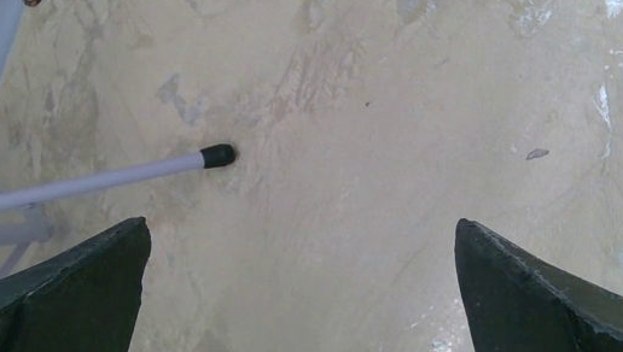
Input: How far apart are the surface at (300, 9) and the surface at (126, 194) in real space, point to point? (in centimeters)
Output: Roughly 24.4 cm.
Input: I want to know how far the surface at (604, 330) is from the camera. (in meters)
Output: Roughly 0.072 m.
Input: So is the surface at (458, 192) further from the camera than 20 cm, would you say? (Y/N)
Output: Y.
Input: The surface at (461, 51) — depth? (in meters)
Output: Roughly 0.359 m.
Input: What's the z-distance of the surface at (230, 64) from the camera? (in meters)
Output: Roughly 0.451 m.
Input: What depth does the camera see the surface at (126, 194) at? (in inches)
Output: Roughly 19.9 in.
